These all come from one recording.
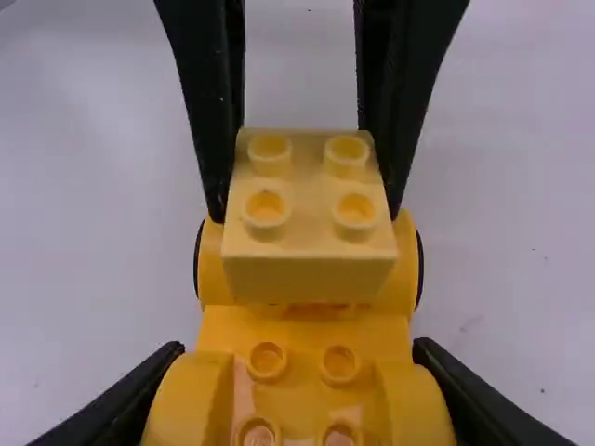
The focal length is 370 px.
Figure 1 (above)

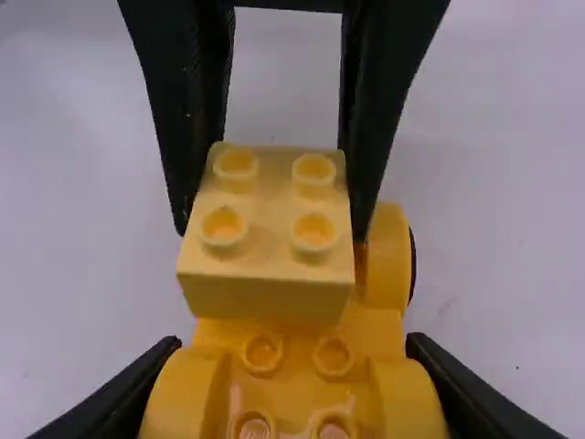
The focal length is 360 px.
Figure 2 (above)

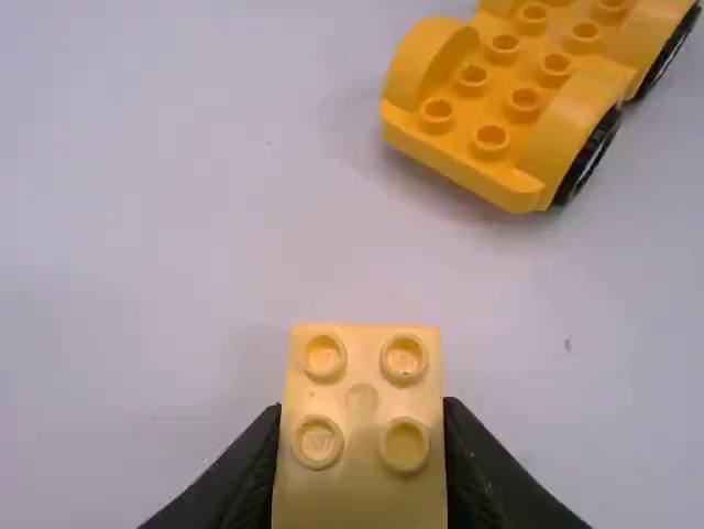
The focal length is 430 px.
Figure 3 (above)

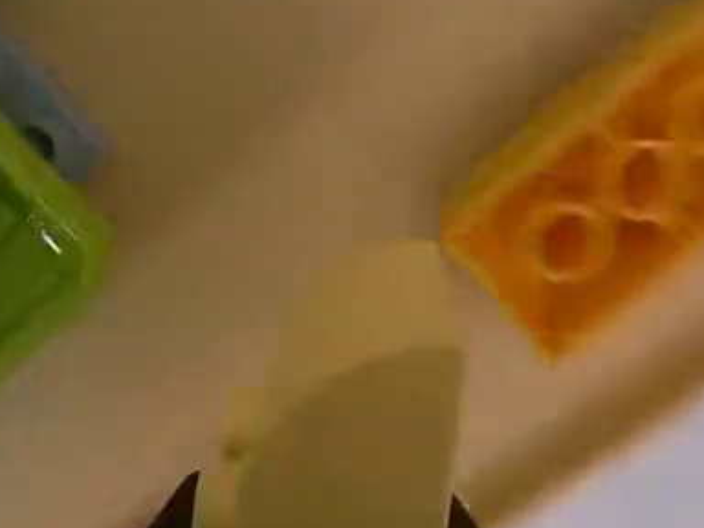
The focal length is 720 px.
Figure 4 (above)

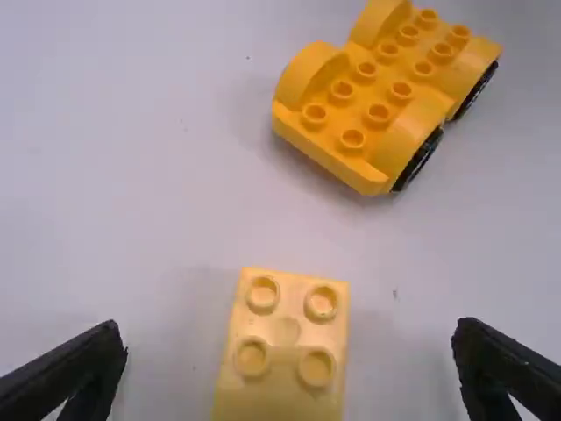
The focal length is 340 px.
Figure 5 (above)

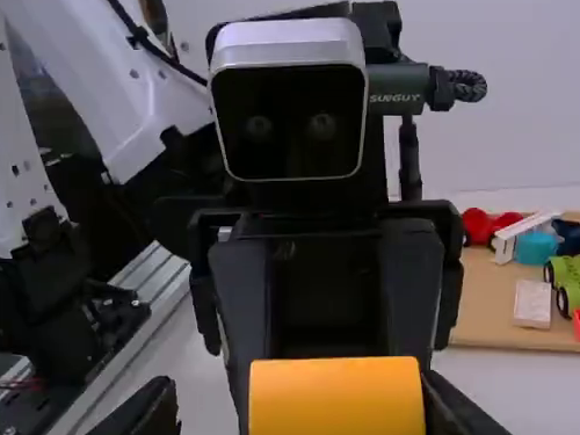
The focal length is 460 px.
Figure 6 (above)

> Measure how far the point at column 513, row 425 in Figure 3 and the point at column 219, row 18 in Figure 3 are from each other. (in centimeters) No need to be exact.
Roughly 19 centimeters.
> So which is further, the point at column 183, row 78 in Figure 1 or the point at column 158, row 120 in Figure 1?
The point at column 158, row 120 in Figure 1.
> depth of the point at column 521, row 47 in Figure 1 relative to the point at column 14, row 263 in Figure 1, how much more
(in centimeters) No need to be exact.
Roughly 10 centimeters.
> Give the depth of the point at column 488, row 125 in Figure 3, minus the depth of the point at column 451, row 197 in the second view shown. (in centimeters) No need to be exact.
-3 centimeters.
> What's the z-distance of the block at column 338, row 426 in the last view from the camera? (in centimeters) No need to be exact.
Roughly 8 centimeters.
